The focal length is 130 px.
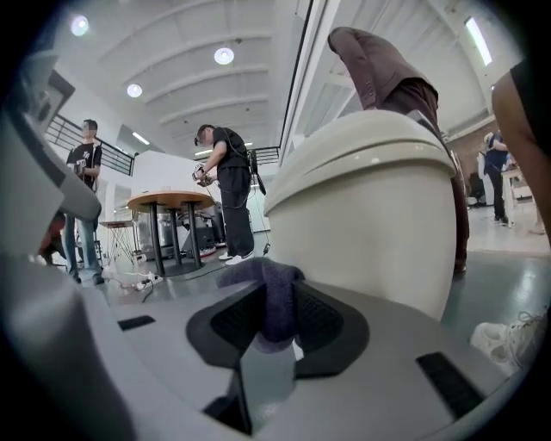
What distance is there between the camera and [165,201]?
3.481 ft

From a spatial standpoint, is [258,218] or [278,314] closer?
[278,314]

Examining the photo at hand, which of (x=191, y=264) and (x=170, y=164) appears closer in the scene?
(x=191, y=264)

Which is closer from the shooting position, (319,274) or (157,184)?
(319,274)

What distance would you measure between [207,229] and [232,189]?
1214 millimetres

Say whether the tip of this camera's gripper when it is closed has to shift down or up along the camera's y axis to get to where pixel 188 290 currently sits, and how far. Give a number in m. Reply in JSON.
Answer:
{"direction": "down", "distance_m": 0.427}

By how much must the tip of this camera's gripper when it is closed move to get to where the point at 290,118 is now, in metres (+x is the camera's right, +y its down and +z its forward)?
(0.323, -2.312, 2.455)

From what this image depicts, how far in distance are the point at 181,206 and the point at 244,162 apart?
912mm

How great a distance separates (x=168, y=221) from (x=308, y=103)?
129.79 inches

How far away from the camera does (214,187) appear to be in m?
3.38

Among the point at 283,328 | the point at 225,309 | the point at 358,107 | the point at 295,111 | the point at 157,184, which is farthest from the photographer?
the point at 157,184

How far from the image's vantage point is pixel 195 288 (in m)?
0.71

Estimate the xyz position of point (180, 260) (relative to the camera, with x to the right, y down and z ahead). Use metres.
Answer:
(-1.228, 0.563, 1.379)

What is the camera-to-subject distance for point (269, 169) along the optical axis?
504.2 cm

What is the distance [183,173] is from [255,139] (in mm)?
5085

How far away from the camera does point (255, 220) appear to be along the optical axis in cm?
577.3

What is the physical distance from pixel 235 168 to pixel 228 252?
897mm

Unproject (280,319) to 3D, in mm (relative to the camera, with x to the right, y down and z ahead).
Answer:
(3, 87, 92)

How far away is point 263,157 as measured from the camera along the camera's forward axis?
211.26 inches

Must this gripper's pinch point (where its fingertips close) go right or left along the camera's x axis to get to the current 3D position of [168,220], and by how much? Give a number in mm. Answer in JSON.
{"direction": "left", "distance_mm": 1914}

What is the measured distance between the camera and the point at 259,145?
7.38 m

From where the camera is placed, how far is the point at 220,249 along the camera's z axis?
237.8 centimetres

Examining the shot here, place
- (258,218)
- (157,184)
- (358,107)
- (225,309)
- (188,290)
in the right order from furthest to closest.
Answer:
(258,218)
(157,184)
(358,107)
(188,290)
(225,309)

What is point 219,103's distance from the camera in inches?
163.54

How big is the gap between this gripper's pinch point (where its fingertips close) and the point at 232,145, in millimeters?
1444

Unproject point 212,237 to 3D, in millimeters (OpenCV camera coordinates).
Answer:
(-1137, 368, 2125)

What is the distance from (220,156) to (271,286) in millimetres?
1369
